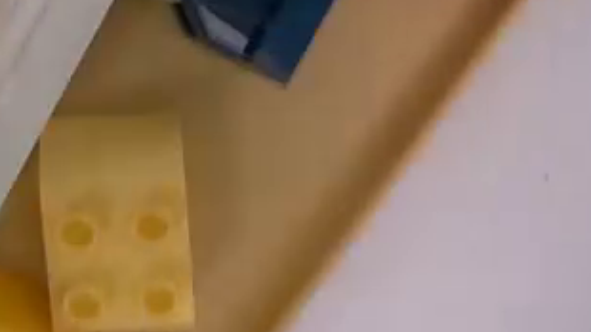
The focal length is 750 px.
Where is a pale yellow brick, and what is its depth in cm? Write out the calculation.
Position in the image: (119, 228)
Endpoints: (43, 230), (187, 219)
Span in pixels = √((187 - 43)² + (230 - 219)²) = 144 px
Real span ≈ 3.2 cm
Distance from the camera = focal length × real span / span in pixels = 750 × 3.2 / 144 = 16.7 cm
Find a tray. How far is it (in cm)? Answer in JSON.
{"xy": [317, 207], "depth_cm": 18.5}
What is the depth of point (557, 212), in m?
0.191
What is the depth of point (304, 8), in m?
0.148
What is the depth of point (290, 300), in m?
0.187
